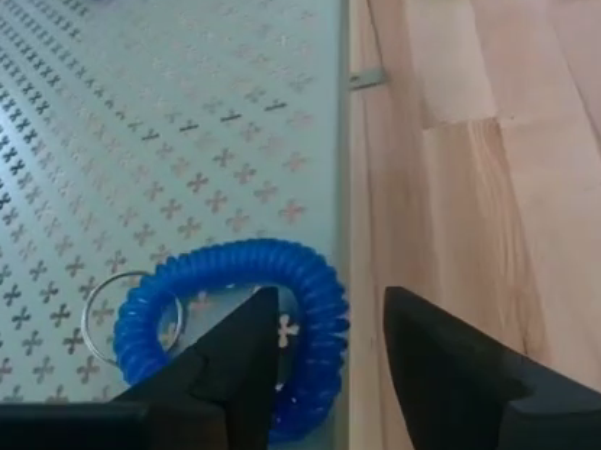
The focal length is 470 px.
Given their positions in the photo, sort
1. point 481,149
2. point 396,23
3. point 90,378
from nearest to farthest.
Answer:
1. point 90,378
2. point 481,149
3. point 396,23

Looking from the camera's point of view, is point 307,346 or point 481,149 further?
point 481,149

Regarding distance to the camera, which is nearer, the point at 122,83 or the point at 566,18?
the point at 122,83

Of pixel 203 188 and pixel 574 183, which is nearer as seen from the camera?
pixel 203 188

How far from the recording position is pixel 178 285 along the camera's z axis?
4.42 inches

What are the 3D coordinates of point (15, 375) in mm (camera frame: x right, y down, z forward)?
(-82, 43, 132)

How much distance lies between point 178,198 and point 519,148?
0.206 meters

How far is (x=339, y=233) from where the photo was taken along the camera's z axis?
0.397 ft

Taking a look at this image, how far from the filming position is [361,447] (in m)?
0.219

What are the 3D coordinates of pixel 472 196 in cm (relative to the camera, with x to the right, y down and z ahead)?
(9.6, -1.6, 26.2)

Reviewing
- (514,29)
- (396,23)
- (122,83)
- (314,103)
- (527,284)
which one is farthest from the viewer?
(396,23)

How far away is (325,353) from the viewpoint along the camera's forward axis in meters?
0.095

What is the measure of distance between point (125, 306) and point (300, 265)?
0.143 ft

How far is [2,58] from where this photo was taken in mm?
240

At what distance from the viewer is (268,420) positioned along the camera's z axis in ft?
0.287

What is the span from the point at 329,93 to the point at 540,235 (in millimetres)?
155

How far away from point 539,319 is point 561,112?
12.5 centimetres

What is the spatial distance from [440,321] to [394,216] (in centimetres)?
19.1

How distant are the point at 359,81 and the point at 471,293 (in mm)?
174

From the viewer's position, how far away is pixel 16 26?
25.1 centimetres

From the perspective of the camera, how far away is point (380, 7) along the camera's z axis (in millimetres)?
368

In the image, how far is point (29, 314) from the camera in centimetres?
14.2

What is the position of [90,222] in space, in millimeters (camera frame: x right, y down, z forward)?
(-69, -1, 153)
